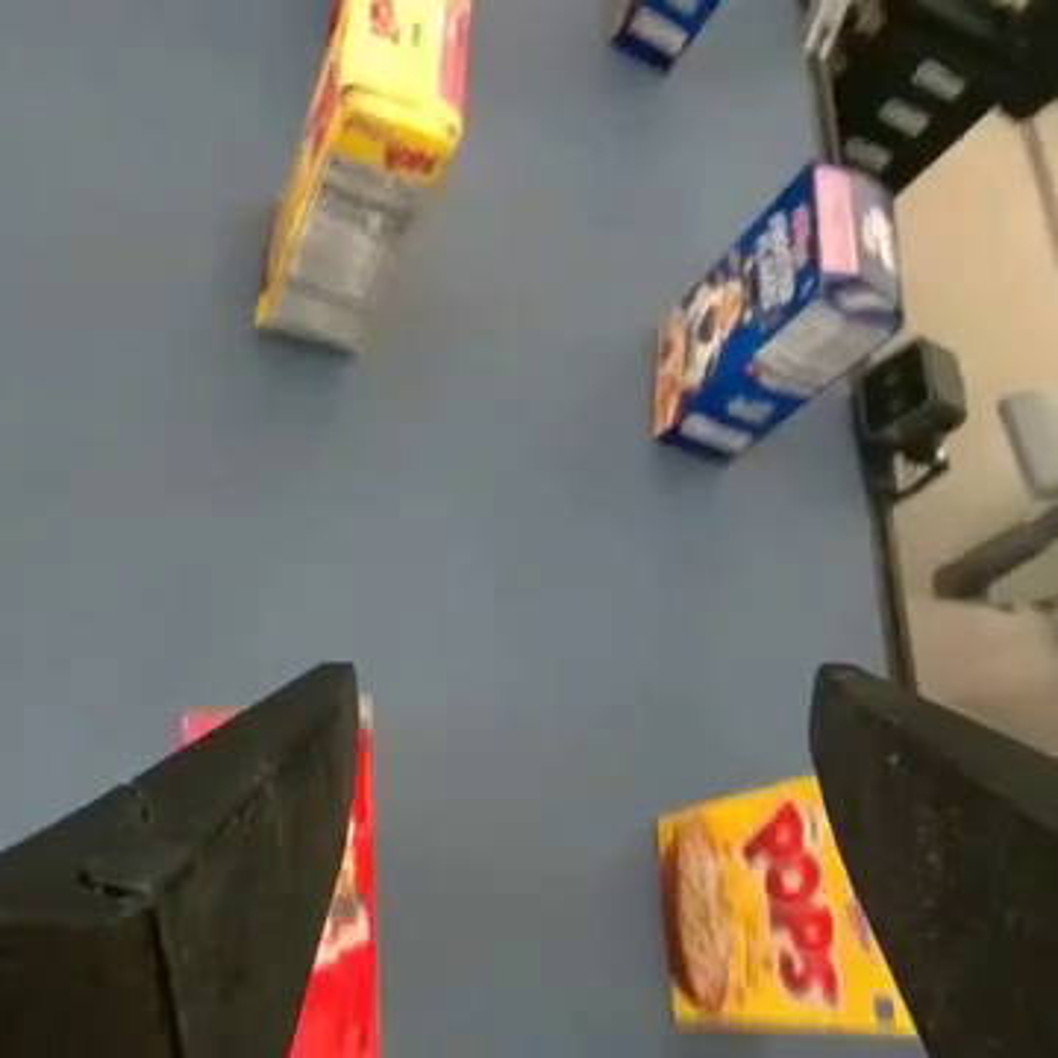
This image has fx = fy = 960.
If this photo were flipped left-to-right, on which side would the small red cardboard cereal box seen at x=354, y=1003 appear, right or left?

right

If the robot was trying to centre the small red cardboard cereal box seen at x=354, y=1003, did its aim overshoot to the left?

no

